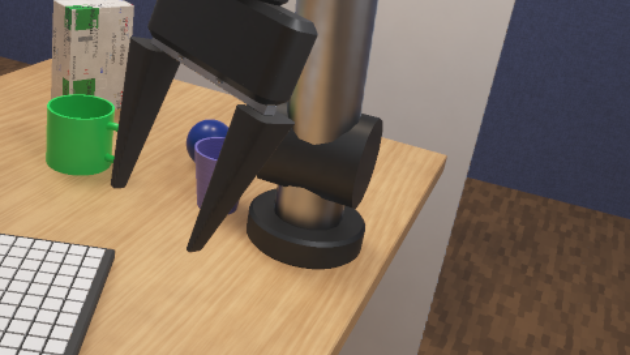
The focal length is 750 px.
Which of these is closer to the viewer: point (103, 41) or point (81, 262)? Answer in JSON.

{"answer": "point (81, 262)"}

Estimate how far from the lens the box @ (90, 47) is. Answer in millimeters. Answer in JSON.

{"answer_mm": 1073}

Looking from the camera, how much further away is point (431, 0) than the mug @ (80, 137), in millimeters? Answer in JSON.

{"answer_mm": 575}

